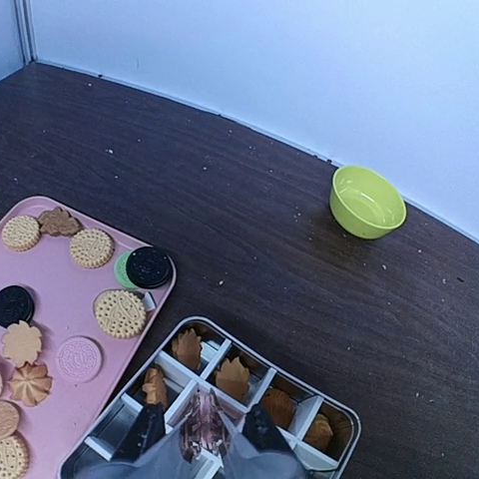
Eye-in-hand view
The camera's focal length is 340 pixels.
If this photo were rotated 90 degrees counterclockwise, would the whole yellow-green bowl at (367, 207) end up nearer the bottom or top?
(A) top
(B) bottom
(A) top
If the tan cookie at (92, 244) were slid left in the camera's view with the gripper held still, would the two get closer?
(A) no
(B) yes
(A) no
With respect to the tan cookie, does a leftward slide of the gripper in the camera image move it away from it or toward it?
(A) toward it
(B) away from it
(A) toward it
